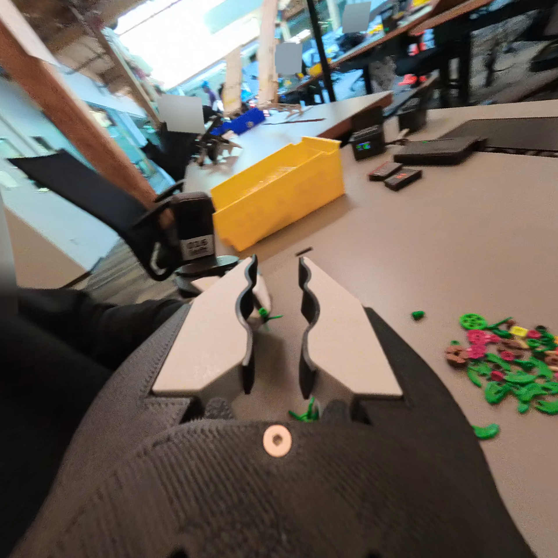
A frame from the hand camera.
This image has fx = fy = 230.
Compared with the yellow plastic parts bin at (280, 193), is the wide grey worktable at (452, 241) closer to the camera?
yes
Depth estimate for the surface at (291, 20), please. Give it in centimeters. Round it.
495 centimeters
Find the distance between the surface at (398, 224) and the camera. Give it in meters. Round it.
0.36 meters
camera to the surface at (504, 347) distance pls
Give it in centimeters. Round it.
19 centimeters
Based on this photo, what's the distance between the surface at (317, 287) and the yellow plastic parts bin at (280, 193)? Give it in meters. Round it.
0.39 meters
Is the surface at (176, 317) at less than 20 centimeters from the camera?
yes
